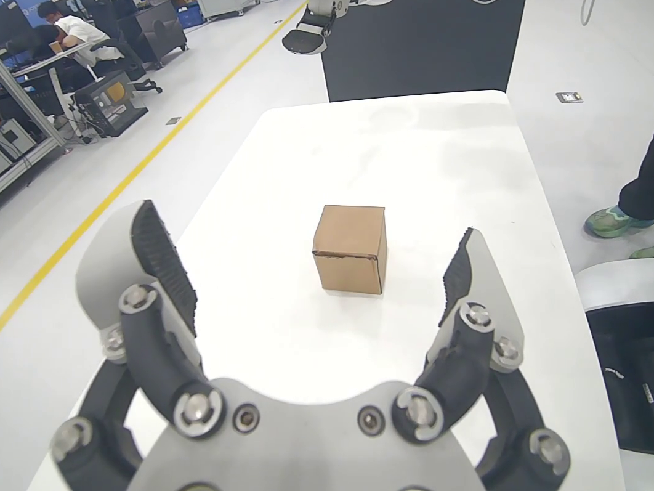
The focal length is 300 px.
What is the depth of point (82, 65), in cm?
266.5
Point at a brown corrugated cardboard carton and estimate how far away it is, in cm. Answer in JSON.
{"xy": [350, 240], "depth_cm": 35.4}
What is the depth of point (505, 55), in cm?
105.7
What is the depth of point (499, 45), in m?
1.034
